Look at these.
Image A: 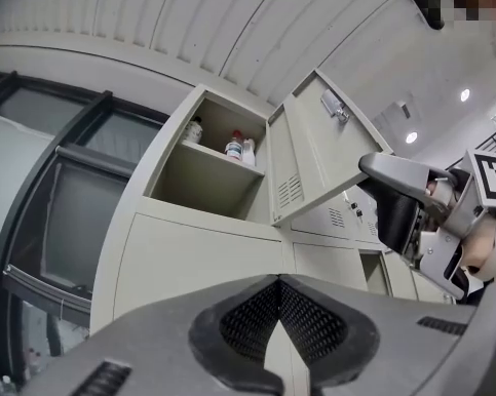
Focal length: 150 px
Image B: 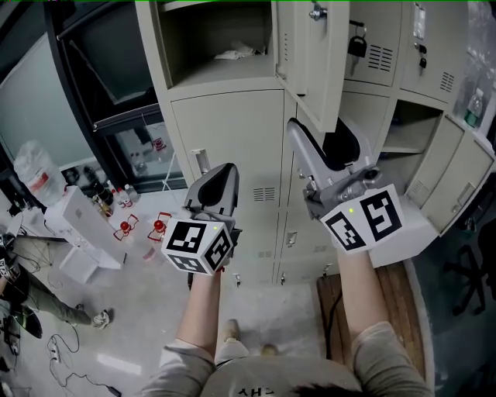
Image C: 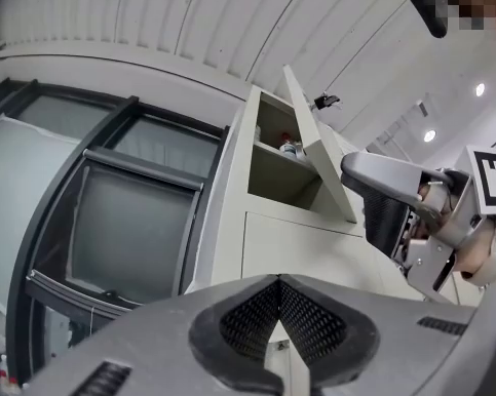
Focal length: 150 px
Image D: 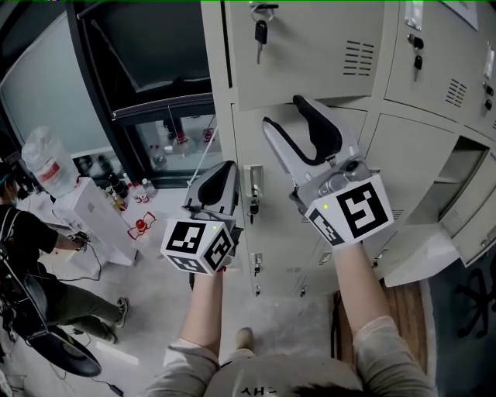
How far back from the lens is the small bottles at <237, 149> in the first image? 21.1 inches
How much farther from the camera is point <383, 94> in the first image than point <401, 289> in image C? 28.9 inches
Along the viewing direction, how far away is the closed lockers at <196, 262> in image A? 8.8 inches
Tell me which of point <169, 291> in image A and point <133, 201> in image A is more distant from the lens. Point <133, 201> in image A
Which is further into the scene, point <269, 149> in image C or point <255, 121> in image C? Point <269, 149> in image C
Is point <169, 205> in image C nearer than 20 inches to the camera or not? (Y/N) N
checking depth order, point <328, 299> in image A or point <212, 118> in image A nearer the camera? Point <328, 299> in image A
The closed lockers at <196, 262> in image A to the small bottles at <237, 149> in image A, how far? 16.2 inches
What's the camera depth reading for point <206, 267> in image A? 8.8 inches
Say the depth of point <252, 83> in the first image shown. 51.7 inches
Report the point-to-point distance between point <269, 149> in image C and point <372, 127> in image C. 61.7 inches
